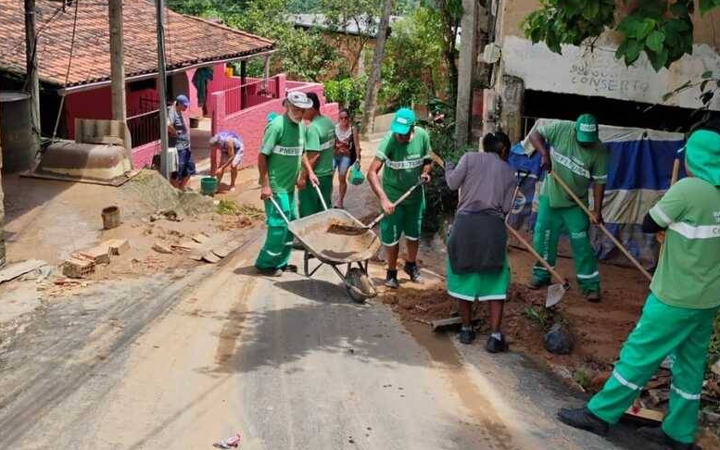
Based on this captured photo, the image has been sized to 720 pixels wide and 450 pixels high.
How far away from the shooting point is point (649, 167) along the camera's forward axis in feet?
33.7

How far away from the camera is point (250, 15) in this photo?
108 ft

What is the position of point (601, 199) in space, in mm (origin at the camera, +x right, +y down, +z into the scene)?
(2392, -252, 8558)

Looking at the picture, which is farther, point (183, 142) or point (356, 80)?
point (356, 80)

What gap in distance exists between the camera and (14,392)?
5.57 metres

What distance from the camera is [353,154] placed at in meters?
13.0

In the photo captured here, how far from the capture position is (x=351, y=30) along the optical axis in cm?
3418

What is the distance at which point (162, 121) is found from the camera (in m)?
15.5

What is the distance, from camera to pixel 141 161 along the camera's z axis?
1710 centimetres

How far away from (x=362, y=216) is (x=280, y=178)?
4.45 meters

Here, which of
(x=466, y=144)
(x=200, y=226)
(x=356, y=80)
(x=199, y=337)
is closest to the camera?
(x=199, y=337)

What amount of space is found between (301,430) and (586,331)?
3.59 meters

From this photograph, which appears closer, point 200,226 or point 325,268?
point 325,268

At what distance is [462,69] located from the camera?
44.7 ft

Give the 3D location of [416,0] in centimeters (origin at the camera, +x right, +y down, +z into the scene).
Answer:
(307, -1219, 4695)

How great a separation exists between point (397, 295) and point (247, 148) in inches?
553

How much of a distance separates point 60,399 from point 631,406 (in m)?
3.68

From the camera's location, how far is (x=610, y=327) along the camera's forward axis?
26.2ft

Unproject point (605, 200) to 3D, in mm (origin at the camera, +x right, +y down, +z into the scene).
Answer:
(3013, -301, 10620)

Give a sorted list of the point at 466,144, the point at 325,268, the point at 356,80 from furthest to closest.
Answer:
the point at 356,80 > the point at 466,144 > the point at 325,268

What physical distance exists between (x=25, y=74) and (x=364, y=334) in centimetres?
976

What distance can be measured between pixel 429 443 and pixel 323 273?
427cm

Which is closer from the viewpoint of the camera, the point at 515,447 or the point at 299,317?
the point at 515,447
